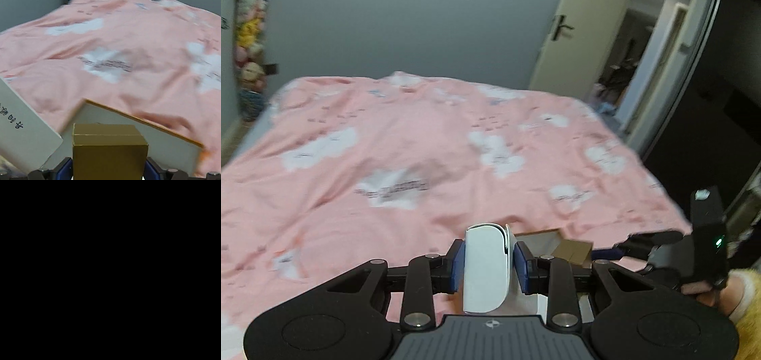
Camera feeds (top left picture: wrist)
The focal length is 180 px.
<question>The brown box at <109, 163> is how far from the camera?
A) 0.063 metres
B) 0.184 metres
C) 0.108 metres
D) 0.314 metres</question>
<answer>C</answer>
<question>The pink bed at <162, 60> is how far from the camera?
A) 0.449 metres
B) 0.922 metres</question>
<answer>A</answer>
<question>Point <90, 67> is how far from the camera?
A) 0.504 metres
B) 0.339 metres</question>
<answer>A</answer>
<question>Point <200, 126> is how far from the camera?
A) 0.334 metres
B) 0.171 metres</question>
<answer>A</answer>
<question>Point <85, 147> is how far from the camera?
A) 0.104 metres
B) 0.167 metres</question>
<answer>A</answer>
